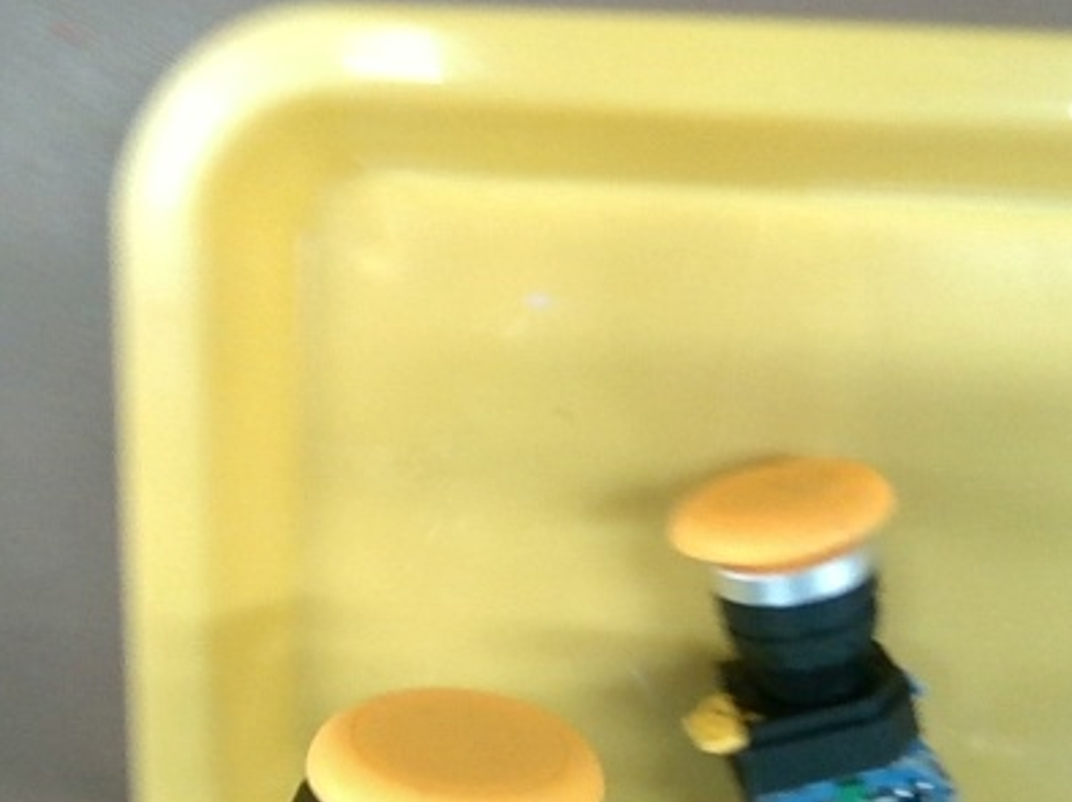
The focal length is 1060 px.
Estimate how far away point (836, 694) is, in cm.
18.7
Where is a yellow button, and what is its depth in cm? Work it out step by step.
Location: (453, 781)
Edges: (311, 782), (602, 782)
Span in the image = 602 − 311 = 291 px
Actual span ≈ 3.7 cm
Distance from the camera = focal length × actual span ÷ span in the image = 1060 × 3.7 ÷ 291 = 13.5 cm
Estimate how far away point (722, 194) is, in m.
0.197
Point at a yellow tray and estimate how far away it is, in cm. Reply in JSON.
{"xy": [477, 278], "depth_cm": 20.1}
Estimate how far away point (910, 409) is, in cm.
20.4
